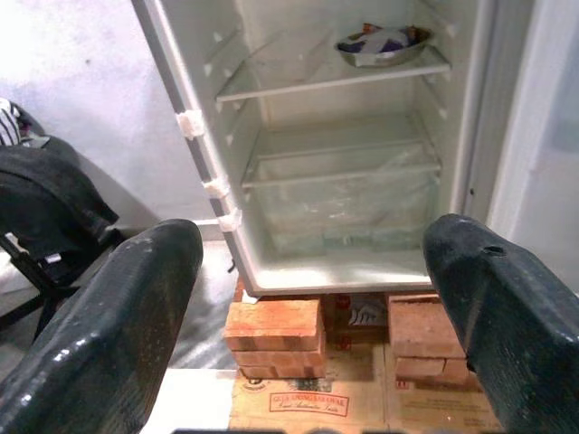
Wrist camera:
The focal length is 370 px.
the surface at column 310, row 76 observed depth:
24.3 in
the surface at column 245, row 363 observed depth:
32.6 in
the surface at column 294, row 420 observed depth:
32.6 in
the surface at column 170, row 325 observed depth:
3.0 in
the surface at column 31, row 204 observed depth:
34.0 in
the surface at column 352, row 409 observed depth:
32.5 in
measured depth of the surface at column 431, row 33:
23.8 in
